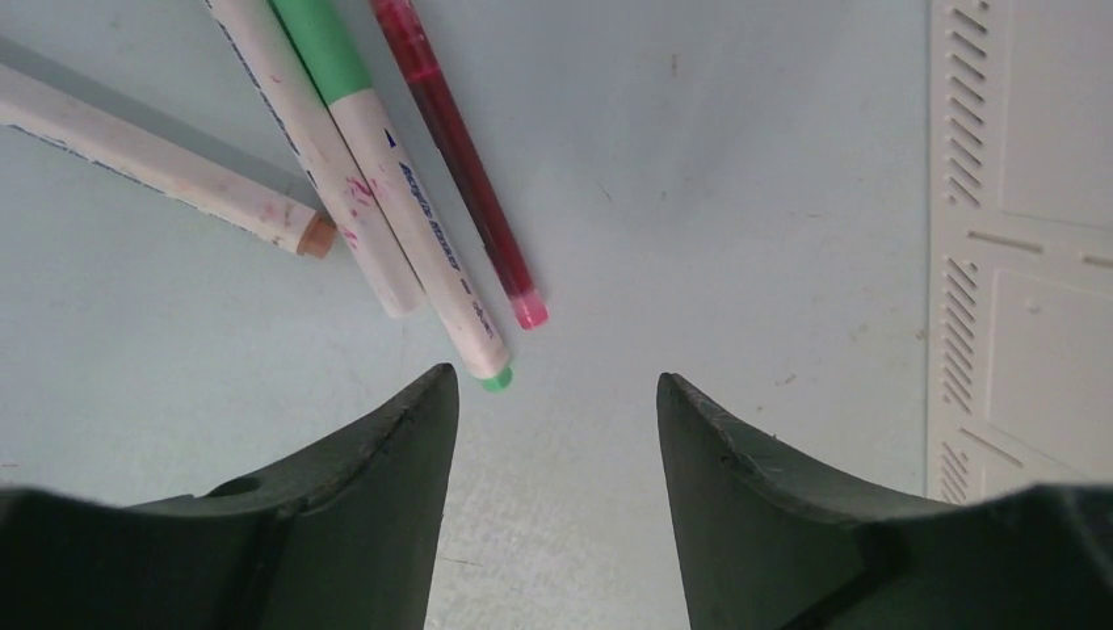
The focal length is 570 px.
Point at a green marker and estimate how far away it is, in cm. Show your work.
Location: (395, 172)
Edge pixels: (377, 200), (416, 179)
Apparent size = sqrt((416 - 377)^2 + (200 - 179)^2) = 44 px
Physical size: about 1.2 cm
Distance = focal length * physical size / apparent size = 570 * 1.2 / 44 = 15.5 cm
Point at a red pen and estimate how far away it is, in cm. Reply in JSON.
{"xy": [452, 145], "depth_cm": 15.0}
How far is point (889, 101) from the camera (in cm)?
17.9
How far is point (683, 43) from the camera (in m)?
0.159
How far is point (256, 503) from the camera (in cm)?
6.7
